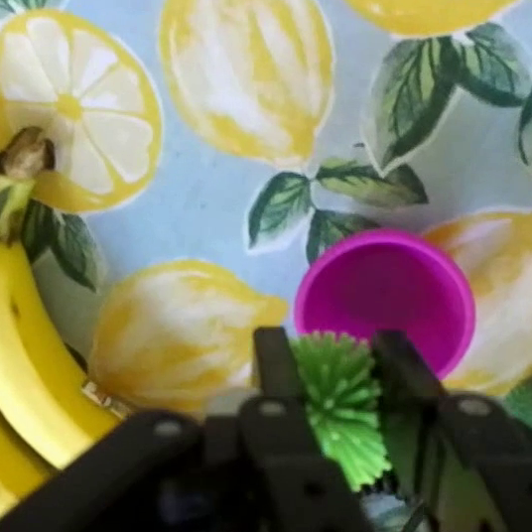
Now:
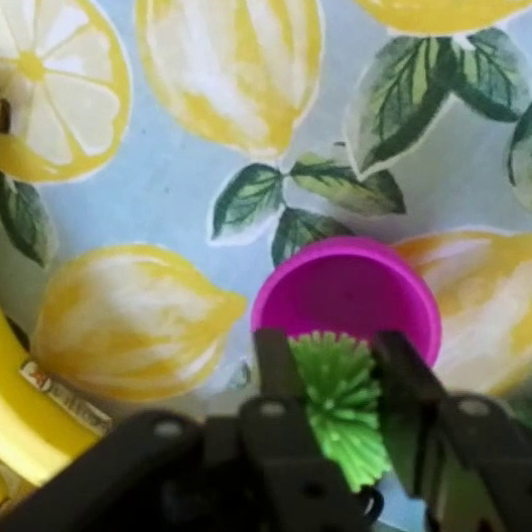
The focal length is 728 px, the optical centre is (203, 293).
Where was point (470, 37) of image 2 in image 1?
[469, 33]
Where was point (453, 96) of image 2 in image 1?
[459, 89]
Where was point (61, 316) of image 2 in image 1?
[114, 336]
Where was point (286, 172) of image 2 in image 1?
[312, 177]
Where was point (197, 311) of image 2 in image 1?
[241, 318]
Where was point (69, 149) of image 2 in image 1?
[110, 178]
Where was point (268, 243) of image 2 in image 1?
[302, 246]
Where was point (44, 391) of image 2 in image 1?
[106, 407]
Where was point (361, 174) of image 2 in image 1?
[382, 170]
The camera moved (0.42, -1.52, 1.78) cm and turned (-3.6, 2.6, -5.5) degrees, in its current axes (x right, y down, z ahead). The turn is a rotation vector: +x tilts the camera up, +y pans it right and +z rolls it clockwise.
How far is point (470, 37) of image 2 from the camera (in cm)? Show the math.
Match in image 1: (469, 33)
Lens distortion: small
Corrected for the turn = (469, 33) rotated by (3.6, -2.6, 5.5) degrees = (464, 11)
Disparity in y = 11 - 37 = -26 px
Pixels from centre = 11 - 293 = -282 px
Depth = (focal length * move down - pixels from centre * move ahead) / disparity = (728 * (-1.52) - (-282) * 1.78) / (-26) = (-1106.56 - (-501.96)) / (-26) = -604.6 / (-26) = 23.3 cm
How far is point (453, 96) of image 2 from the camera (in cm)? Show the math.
Match in image 1: (459, 89)
Lens distortion: small
Corrected for the turn = (459, 89) rotated by (3.6, -2.6, 5.5) degrees = (447, 67)
Disparity in y = 67 - 96 = -29 px
Pixels from centre = 67 - 293 = -226 px
Depth = (focal length * move down - pixels from centre * move ahead) / disparity = (728 * (-1.52) - (-226) * 1.78) / (-29) = (-1106.56 - (-402.28)) / (-29) = -704.28 / (-29) = 24.3 cm
